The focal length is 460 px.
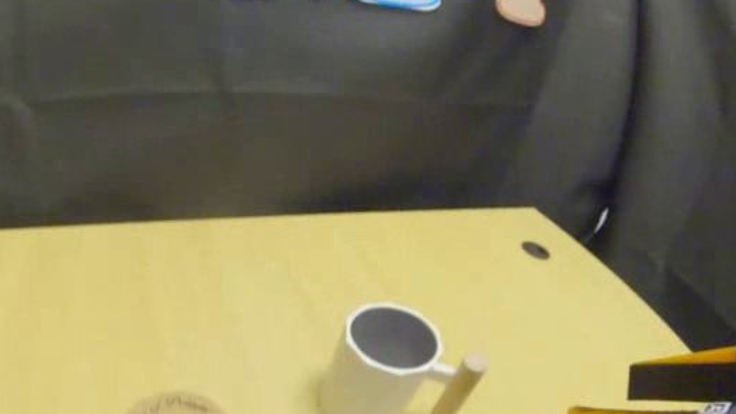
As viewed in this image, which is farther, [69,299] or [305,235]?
[305,235]

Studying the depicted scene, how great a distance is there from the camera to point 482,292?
0.60 m

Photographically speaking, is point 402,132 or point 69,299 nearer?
point 69,299

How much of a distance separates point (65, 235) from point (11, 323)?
0.21 meters

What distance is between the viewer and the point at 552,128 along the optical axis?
101.2 cm

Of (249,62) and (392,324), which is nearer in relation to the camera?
(392,324)

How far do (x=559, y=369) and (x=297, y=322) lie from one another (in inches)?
13.19

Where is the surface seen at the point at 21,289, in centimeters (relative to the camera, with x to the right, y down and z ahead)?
(-38.1, 10.5, 37.9)

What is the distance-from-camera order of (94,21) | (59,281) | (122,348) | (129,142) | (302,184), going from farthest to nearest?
1. (302,184)
2. (129,142)
3. (94,21)
4. (59,281)
5. (122,348)

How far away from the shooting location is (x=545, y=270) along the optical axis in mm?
717

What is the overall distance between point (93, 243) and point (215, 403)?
32.7cm

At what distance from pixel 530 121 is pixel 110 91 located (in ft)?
2.84

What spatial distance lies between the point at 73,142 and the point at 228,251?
341mm

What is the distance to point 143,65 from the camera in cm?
59.9

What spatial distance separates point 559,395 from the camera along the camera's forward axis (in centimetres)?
44.1

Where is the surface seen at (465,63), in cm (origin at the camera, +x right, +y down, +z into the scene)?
(21.2, -31.1, 82.9)

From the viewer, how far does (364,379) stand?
1.028 feet

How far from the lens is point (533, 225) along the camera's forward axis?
899mm

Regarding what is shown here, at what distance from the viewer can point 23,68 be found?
1.646 ft

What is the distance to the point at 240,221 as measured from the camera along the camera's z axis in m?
0.66

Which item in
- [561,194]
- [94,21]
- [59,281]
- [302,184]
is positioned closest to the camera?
[59,281]

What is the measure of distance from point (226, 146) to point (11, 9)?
1.477ft

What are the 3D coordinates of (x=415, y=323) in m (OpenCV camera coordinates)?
(0.044, 0.108, 0.365)
